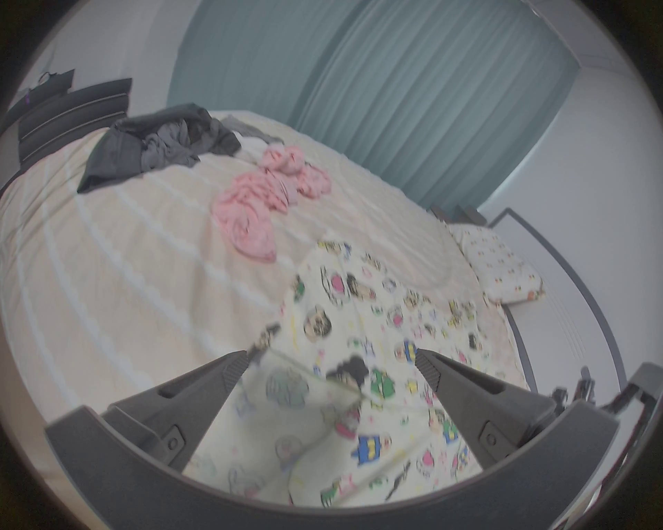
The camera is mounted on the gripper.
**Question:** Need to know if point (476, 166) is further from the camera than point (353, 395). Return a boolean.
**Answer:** true

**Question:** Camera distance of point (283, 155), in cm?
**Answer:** 33.2

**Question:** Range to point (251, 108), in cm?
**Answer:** 110.8

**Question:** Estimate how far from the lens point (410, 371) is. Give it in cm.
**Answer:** 23.6

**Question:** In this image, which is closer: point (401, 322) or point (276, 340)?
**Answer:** point (276, 340)

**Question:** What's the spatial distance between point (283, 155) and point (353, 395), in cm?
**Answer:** 43.1

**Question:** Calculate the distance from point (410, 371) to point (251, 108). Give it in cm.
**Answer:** 187.2

